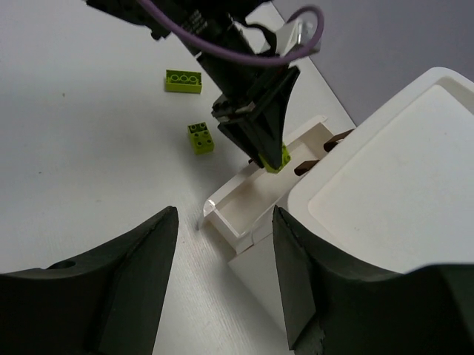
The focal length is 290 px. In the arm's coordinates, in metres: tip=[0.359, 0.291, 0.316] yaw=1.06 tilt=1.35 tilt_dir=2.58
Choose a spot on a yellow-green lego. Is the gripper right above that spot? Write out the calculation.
Yellow-green lego: pixel (285, 155)
Spot straight below the gripper: (184, 282)
Gap right in the picture: about 0.108 m
Gap up in the picture: about 0.147 m
Picture right, in the arm's axes = (cos(yaw), sin(yaw)) = (cos(1.06), sin(1.06)) = (0.489, 0.872)
Picture up, in the arm's axes = (-sin(yaw), cos(yaw)) = (-0.872, 0.489)
Move = gap right * picture right + gap up * picture up = 0.108 * (0.489, 0.872) + 0.147 * (-0.872, 0.489) = (-0.075, 0.166) m
Target = tip + move = (0.359, 0.291) + (-0.075, 0.166) = (0.284, 0.457) m
Distance to move = sqrt((-0.075)^2 + 0.166^2) = 0.182 m
Lined up (within 0.02 m)? 0.182 >= 0.02, so no
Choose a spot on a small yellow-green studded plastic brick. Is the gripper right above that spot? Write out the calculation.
Small yellow-green studded plastic brick: pixel (180, 81)
Spot straight below the gripper: (184, 282)
Gap right in the picture: about -0.040 m
Gap up in the picture: about 0.337 m
Picture right, in the arm's axes = (cos(yaw), sin(yaw)) = (cos(1.06), sin(1.06)) = (0.489, 0.872)
Picture up, in the arm's axes = (-sin(yaw), cos(yaw)) = (-0.872, 0.489)
Move = gap right * picture right + gap up * picture up = -0.040 * (0.489, 0.872) + 0.337 * (-0.872, 0.489) = (-0.313, 0.130) m
Target = tip + move = (0.359, 0.291) + (-0.313, 0.130) = (0.046, 0.421) m
Distance to move = sqrt((-0.313)^2 + 0.130^2) = 0.339 m
Lined up (within 0.02 m)? 0.339 >= 0.02, so no
